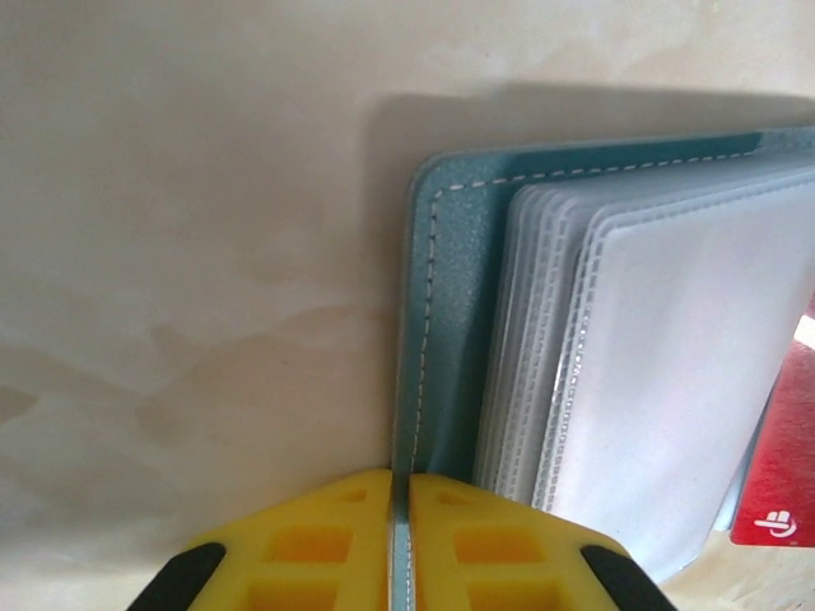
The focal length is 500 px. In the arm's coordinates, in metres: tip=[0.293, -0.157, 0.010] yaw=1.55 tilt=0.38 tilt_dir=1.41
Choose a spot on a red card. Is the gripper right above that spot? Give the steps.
Red card: pixel (777, 509)
Where the gripper would land: (402, 491)
Gap right in the picture ~ 0.090 m
Gap up in the picture ~ -0.024 m
Picture right, in the arm's axes = (cos(yaw), sin(yaw)) = (cos(1.55), sin(1.55)) = (0.021, 1.000)
Picture up, in the arm's axes = (-sin(yaw), cos(yaw)) = (-1.000, 0.021)
Move = gap right * picture right + gap up * picture up = 0.090 * (0.021, 1.000) + (-0.024) * (-1.000, 0.021) = (0.026, 0.089) m
New position = tip + move = (0.293, -0.157) + (0.026, 0.089) = (0.319, -0.068) m
Length of the move = sqrt(0.026**2 + 0.089**2) = 0.093 m
Lined up (within 0.02 m)? 0.093 >= 0.02, so no
